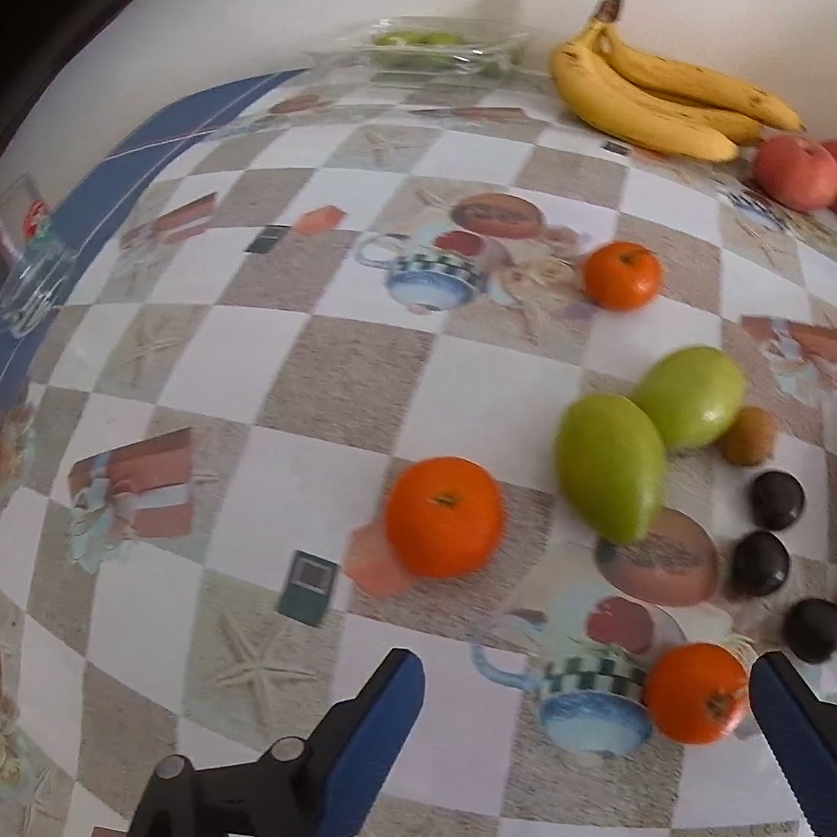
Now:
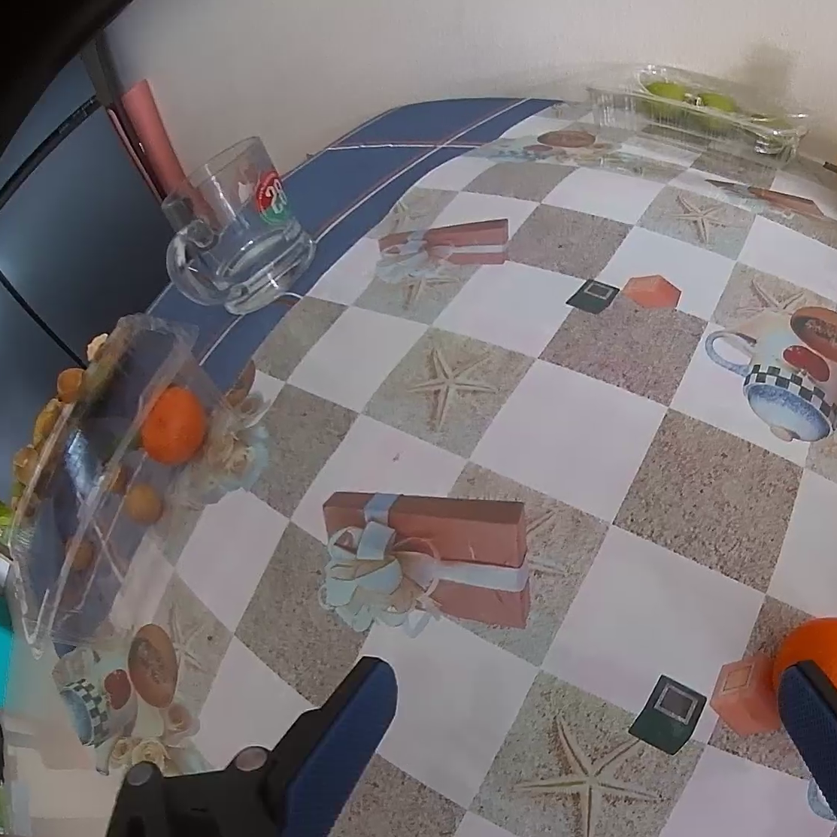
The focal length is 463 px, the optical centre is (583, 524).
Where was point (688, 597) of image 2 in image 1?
[316, 473]
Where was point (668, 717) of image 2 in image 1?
[307, 590]
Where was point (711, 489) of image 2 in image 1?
[340, 373]
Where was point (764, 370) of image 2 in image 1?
[409, 259]
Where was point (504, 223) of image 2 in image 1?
[214, 196]
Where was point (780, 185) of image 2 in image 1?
[490, 101]
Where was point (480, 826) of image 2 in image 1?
[190, 730]
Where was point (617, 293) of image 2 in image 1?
[288, 230]
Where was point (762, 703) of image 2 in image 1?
[396, 564]
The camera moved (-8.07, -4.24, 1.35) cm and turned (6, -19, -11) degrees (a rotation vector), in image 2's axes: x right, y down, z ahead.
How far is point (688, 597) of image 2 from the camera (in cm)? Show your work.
Same point in image 1: (316, 473)
Lens distortion: too large to triangulate
Estimated depth ≈ 16.6 cm
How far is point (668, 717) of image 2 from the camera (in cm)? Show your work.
Same point in image 1: (307, 590)
Lens distortion: too large to triangulate
Estimated depth ≈ 15.0 cm
